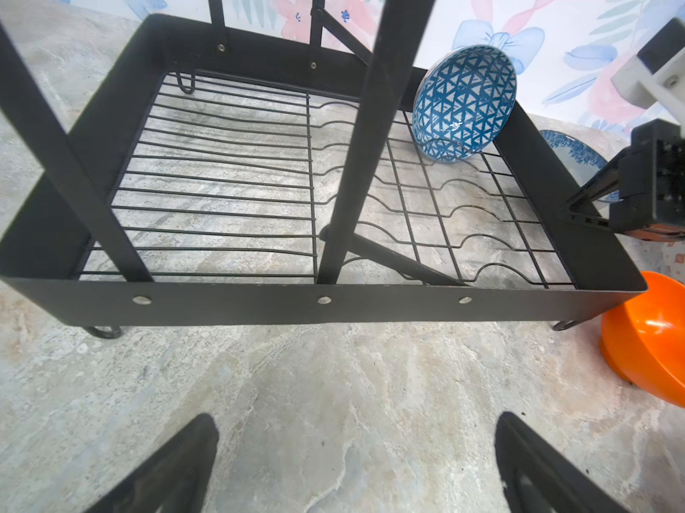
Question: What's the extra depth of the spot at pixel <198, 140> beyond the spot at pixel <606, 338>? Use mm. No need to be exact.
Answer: 54 millimetres

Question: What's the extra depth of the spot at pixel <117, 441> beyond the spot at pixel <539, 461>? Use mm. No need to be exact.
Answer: 99 millimetres

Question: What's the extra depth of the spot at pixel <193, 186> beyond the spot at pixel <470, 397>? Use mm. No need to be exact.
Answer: 53 millimetres

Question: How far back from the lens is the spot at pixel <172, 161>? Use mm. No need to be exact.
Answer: 279 millimetres

